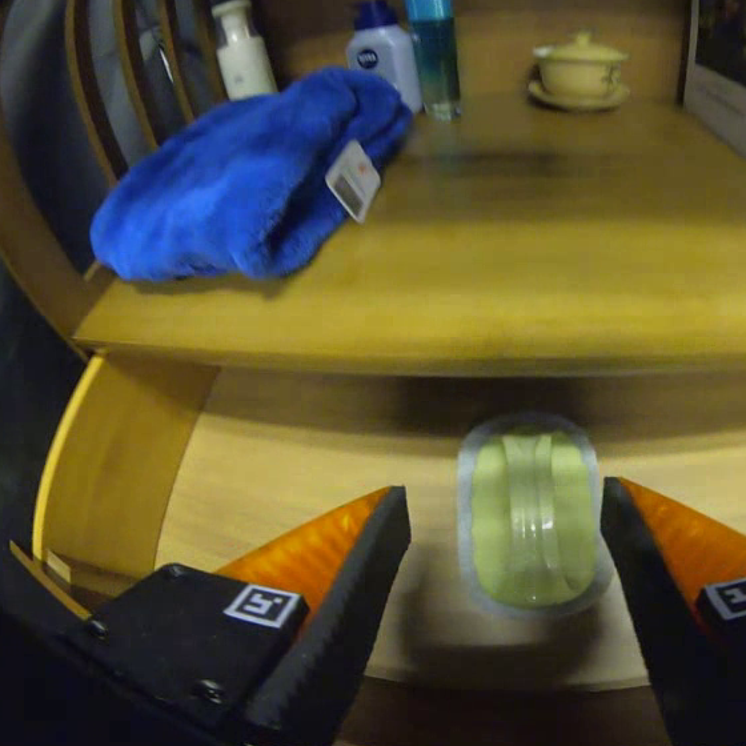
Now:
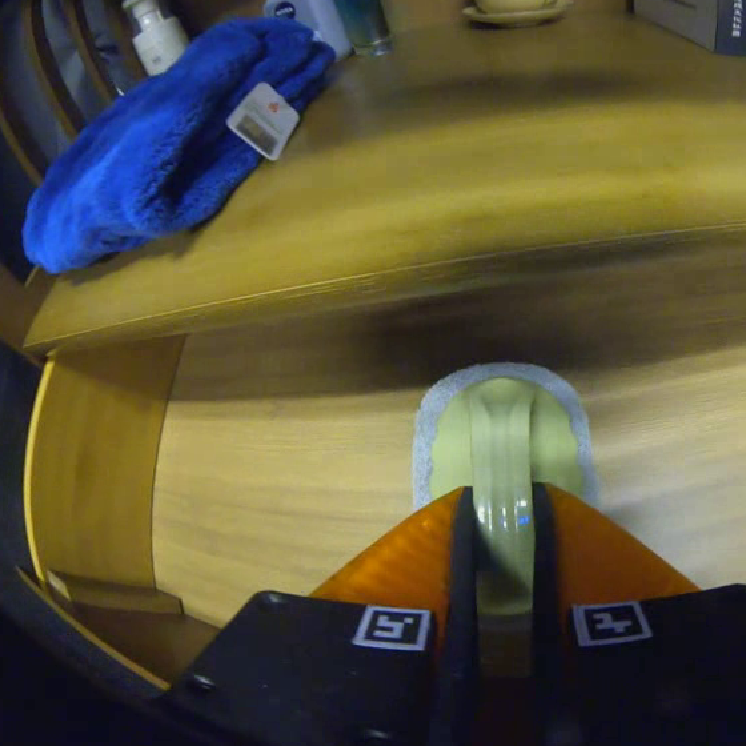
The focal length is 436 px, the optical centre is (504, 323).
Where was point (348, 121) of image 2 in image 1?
[421, 192]
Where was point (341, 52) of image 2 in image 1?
[415, 110]
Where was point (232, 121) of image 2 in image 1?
[329, 179]
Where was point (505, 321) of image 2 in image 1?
[532, 389]
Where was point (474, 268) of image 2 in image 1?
[535, 360]
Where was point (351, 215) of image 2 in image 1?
[433, 295]
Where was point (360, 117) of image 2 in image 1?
[432, 189]
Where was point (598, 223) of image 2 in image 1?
[634, 335]
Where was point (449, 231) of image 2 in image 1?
[518, 326]
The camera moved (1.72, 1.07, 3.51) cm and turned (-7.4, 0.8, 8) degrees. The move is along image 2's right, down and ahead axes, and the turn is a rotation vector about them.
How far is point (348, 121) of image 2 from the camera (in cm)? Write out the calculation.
In image 1: (421, 192)
Lens distortion: too large to triangulate
Depth ≈ 18.9 cm
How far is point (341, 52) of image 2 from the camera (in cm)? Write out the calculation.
In image 1: (415, 110)
Lens distortion: too large to triangulate
Depth ≈ 27.3 cm
